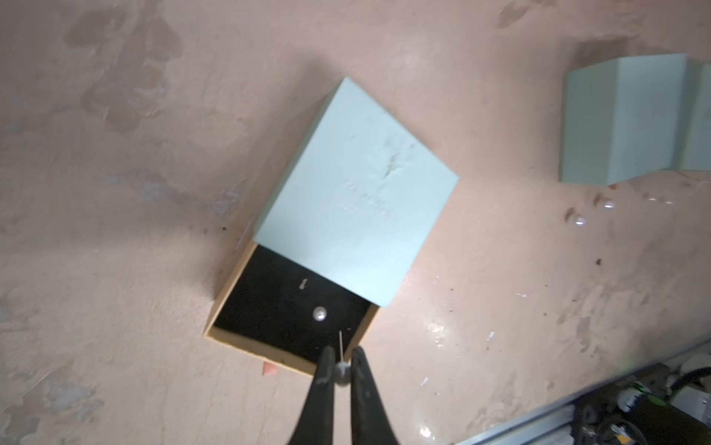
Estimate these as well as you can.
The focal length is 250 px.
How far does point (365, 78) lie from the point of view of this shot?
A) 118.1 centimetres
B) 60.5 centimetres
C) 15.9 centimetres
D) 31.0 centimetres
C)
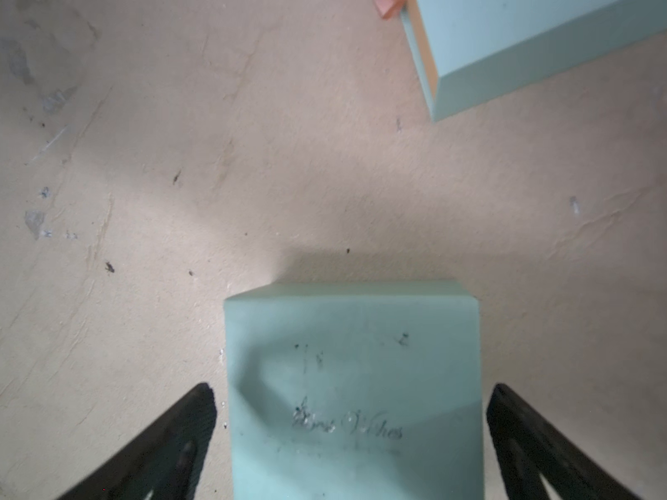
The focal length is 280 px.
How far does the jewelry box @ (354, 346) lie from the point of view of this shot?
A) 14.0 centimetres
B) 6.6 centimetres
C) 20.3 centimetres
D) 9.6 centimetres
D)
